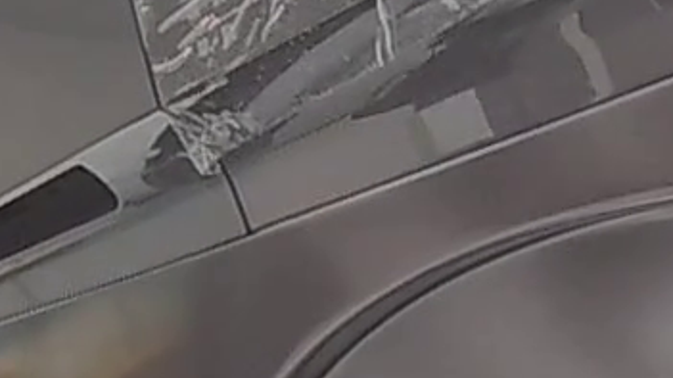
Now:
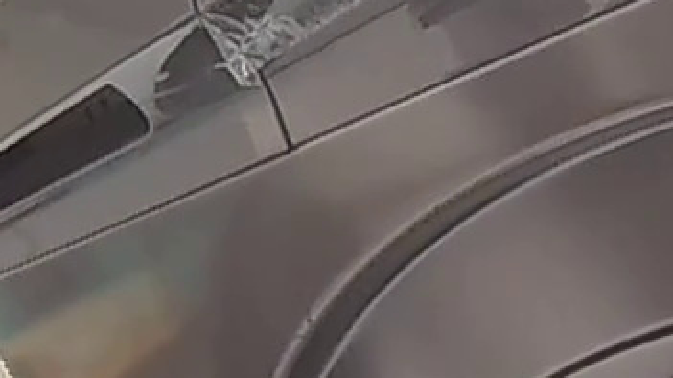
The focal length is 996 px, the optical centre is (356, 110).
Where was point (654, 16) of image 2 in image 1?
[592, 128]
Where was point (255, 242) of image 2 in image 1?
[219, 315]
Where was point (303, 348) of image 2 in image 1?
out of view
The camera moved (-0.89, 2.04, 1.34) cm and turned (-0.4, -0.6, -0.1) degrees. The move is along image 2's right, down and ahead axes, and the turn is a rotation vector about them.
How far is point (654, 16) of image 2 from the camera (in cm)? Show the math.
Match in image 1: (592, 128)
Lens distortion: too large to triangulate
Depth ≈ 17.6 cm
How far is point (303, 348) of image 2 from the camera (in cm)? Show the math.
Match in image 1: out of view, so can't triangulate
Depth ≈ 26.6 cm
